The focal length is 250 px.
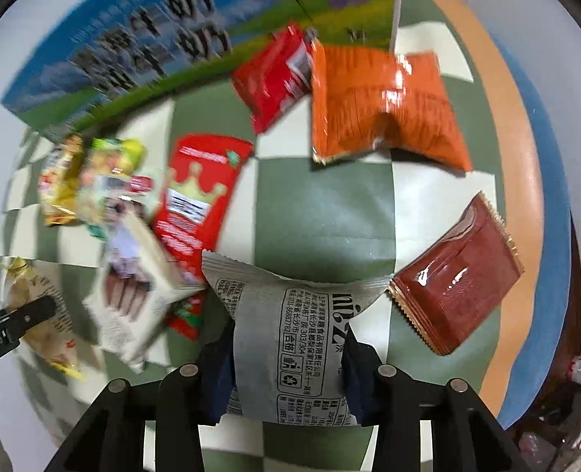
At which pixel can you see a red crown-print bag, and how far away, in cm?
[195,202], 16.0 cm

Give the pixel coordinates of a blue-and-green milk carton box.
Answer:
(127, 57)

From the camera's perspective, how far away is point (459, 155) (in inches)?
5.46

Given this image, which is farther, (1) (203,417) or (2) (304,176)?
(2) (304,176)

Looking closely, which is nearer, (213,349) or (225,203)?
(213,349)

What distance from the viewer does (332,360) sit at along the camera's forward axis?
0.274 ft

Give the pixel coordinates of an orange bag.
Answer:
(385, 105)

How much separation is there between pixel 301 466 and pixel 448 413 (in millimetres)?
186

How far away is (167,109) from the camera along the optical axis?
0.605 feet

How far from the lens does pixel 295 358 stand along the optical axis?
0.084 meters

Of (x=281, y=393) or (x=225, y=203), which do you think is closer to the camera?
(x=281, y=393)

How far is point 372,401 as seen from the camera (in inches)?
2.37

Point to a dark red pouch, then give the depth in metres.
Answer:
(458,283), 0.137 metres

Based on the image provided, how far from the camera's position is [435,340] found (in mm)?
138

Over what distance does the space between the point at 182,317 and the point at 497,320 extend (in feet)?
0.788

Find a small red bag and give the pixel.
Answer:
(276, 77)

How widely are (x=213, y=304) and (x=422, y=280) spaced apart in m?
0.138

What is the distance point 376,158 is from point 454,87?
0.358 feet

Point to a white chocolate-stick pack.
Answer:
(135, 291)

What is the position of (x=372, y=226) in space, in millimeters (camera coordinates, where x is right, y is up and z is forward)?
(52, 7, 152)

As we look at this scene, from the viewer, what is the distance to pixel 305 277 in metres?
0.153

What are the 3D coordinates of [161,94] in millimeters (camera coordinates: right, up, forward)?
(-121, 139, 188)

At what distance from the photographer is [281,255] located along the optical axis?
15.6cm
